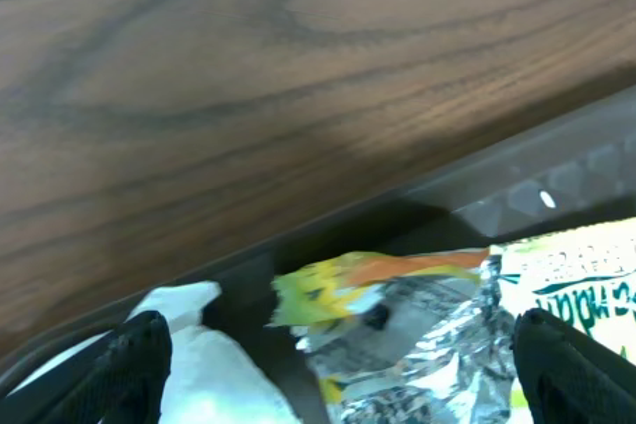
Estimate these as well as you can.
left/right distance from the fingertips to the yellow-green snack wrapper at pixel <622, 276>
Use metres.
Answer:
0.082 meters right
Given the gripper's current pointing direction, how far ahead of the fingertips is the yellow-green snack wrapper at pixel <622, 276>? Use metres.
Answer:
0.034 meters
